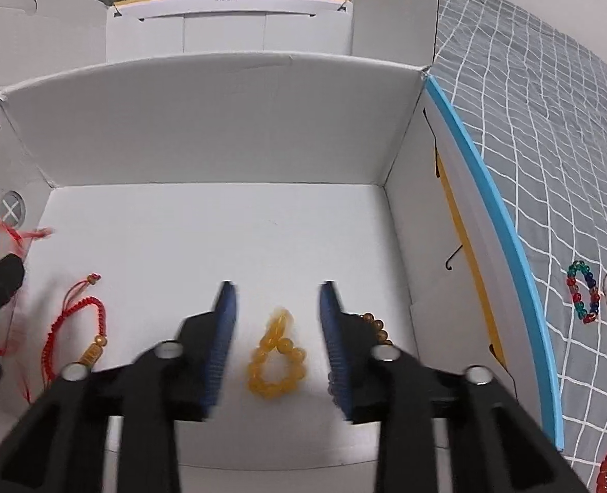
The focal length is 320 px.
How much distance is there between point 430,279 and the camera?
19.6 cm

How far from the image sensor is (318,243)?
0.794 ft

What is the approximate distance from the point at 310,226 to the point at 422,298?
0.333 feet

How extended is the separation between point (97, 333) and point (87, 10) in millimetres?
373

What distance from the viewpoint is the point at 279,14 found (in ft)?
1.07

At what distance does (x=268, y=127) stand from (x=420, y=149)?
0.357ft

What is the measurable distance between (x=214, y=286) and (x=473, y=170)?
0.18 meters

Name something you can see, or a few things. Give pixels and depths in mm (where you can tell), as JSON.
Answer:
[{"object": "yellow bead bracelet", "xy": [276, 357]}, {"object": "multicoloured bead bracelet", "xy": [583, 299]}, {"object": "brown bead bracelet", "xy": [376, 324]}, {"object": "grey checked bedspread", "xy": [555, 137]}, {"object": "white cardboard box", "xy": [211, 127], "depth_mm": 209}]

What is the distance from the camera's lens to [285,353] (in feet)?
0.65

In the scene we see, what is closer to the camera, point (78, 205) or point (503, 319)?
point (503, 319)

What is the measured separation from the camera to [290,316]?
212mm

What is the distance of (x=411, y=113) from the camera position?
0.678 feet

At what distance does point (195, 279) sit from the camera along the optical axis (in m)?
0.22

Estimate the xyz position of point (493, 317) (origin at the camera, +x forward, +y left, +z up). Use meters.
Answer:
(0.128, -0.090, -0.036)

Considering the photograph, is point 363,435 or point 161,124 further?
point 161,124

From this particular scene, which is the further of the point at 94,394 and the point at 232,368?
the point at 232,368

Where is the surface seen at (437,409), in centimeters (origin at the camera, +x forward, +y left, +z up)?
(7.0, -3.5, -4.3)

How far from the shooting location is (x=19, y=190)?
189 mm
